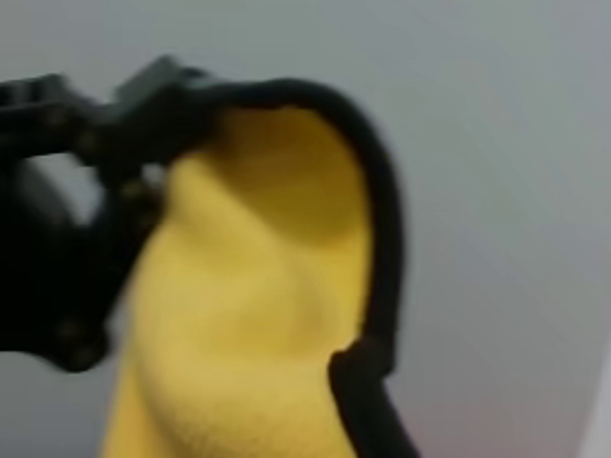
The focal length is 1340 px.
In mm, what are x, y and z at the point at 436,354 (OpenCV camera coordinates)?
(73, 70, 747)

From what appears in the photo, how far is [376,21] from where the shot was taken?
0.687m

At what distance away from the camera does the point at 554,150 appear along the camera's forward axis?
742mm

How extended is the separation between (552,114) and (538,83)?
20 millimetres

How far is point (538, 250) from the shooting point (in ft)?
2.477

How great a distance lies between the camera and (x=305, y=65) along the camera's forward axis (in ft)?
2.232

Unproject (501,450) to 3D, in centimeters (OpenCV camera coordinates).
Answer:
(11.3, 12.8, 78.0)

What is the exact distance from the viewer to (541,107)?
0.732 metres

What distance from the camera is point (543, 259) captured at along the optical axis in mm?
758

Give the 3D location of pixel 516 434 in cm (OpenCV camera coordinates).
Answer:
(12.2, 11.9, 78.2)

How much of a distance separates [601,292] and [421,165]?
145mm

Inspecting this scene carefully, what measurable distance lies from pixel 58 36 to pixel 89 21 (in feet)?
0.054

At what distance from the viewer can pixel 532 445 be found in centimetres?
78.8

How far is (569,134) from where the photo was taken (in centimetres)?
74.3

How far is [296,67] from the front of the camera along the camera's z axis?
679mm
